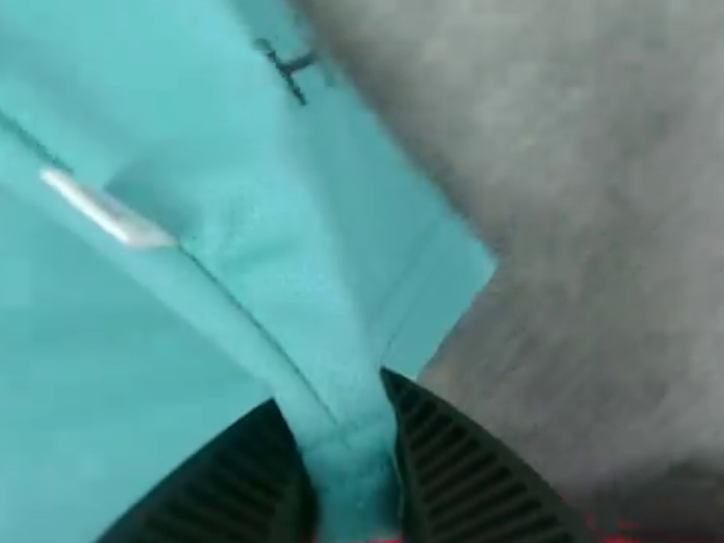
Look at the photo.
real distance the spot at pixel x=328, y=435 to the spot at pixel x=704, y=42: 19 cm
real distance the spot at pixel x=594, y=55 to the spot at pixel x=493, y=250: 7 cm
real distance the spot at pixel x=717, y=422 to the spot at pixel x=576, y=173: 11 cm
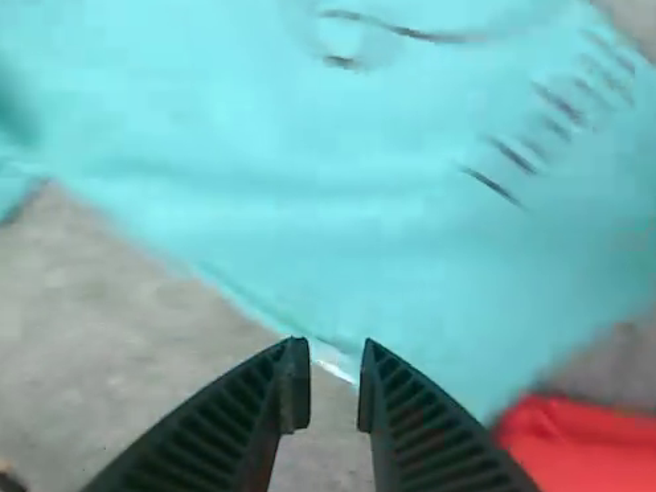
real distance the spot at pixel x=373, y=76 to the spot at pixel x=515, y=472: 14 cm
real distance the spot at pixel x=507, y=94 to the spot at pixel x=150, y=91: 12 cm
real distance the spot at pixel x=201, y=316 to the spot at pixel x=181, y=109: 8 cm
